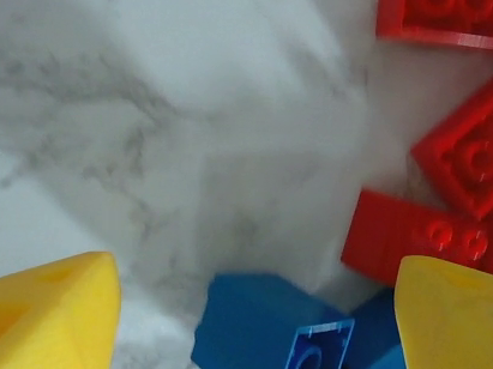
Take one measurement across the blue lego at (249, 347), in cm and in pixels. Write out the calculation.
Actual span ≈ 5.1 cm
Opposite edges: (194, 347), (346, 347)
Span in pixels = 346 − 194 = 152 px
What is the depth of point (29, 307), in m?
0.07
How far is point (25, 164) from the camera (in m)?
0.16
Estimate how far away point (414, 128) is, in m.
0.19
